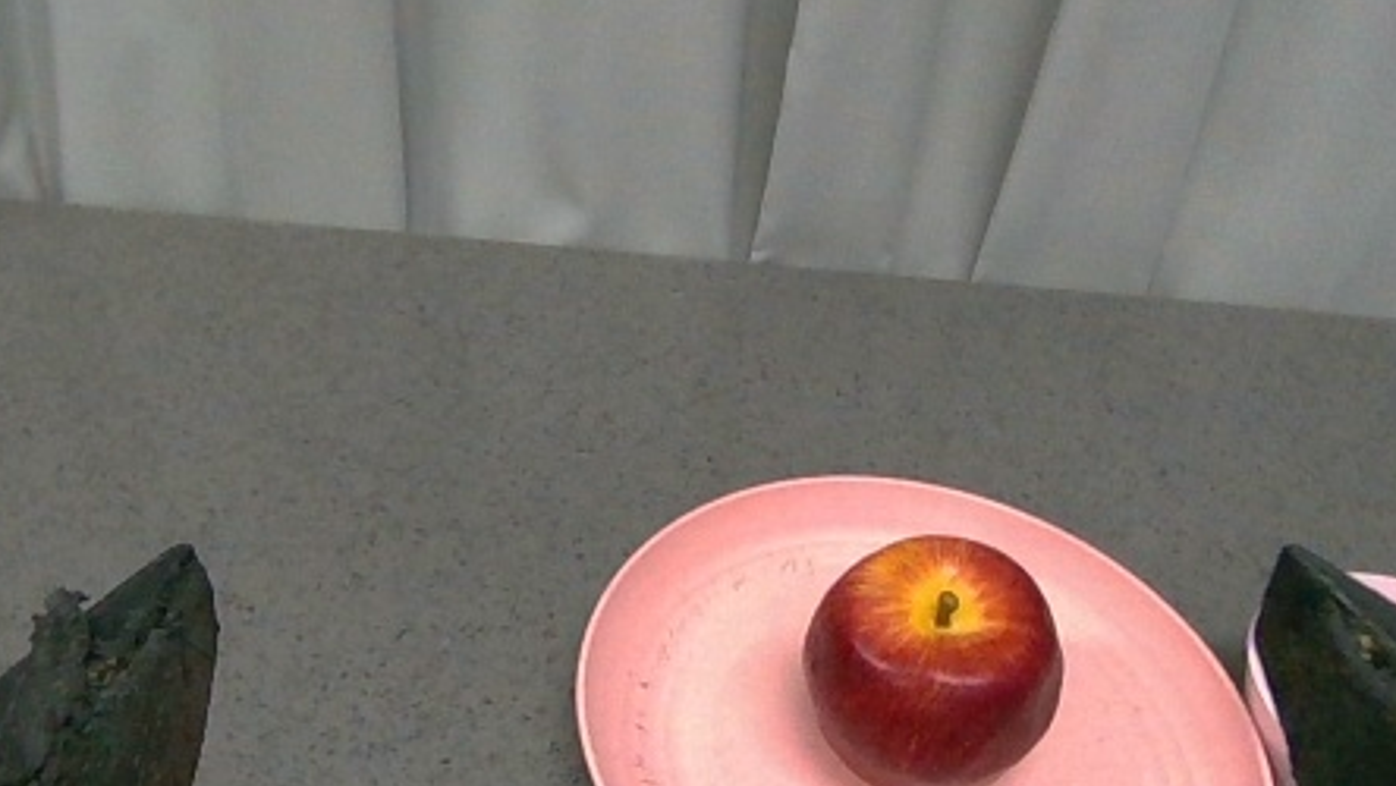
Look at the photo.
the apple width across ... 3.2 inches
